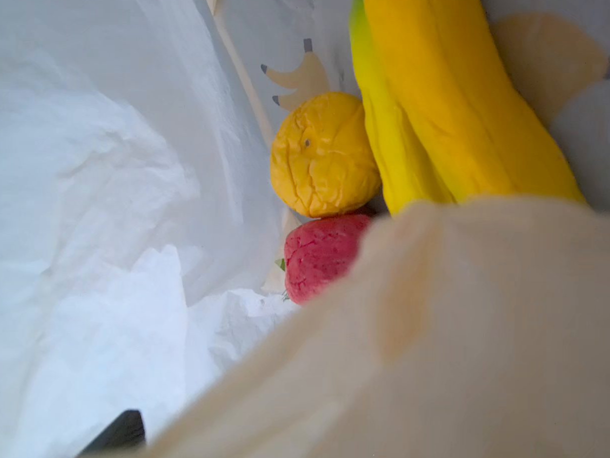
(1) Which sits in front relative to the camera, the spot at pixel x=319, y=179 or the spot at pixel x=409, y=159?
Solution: The spot at pixel x=409, y=159 sits closer.
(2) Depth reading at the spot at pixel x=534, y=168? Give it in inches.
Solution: The camera is 4.2 in from the spot at pixel x=534, y=168.
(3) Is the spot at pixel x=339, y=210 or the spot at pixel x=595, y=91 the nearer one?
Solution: The spot at pixel x=595, y=91 is closer to the camera.
